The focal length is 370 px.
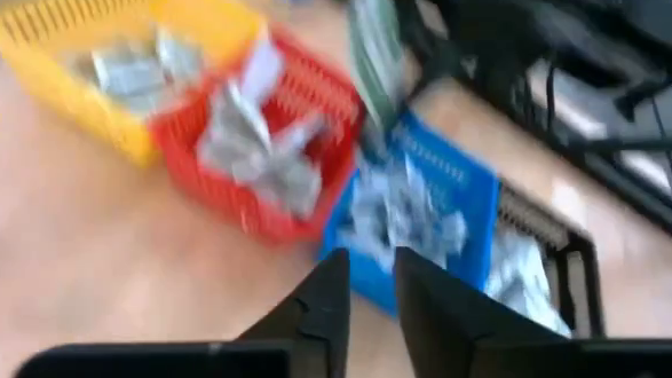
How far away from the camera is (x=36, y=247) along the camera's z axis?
0.200 metres

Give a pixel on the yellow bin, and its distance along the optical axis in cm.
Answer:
(80, 42), 26.3 cm

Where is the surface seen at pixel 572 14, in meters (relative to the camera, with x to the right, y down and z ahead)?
(0.092, -0.068, 0.144)

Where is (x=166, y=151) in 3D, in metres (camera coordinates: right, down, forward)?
(-0.096, -0.021, 0.209)

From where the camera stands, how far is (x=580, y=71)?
0.169m

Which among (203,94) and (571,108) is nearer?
(203,94)

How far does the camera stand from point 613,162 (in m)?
0.518

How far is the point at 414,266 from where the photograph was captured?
0.089m

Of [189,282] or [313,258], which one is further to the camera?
[313,258]

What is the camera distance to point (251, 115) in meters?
0.255

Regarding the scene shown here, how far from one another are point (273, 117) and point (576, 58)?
22.6 cm

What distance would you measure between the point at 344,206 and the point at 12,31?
0.740 ft

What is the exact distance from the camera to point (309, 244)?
0.892ft

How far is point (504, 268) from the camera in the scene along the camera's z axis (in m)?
0.287

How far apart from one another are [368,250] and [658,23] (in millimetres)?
197

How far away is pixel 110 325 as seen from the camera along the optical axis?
195 millimetres

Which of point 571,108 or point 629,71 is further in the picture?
point 571,108

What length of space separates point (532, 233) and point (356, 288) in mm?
191
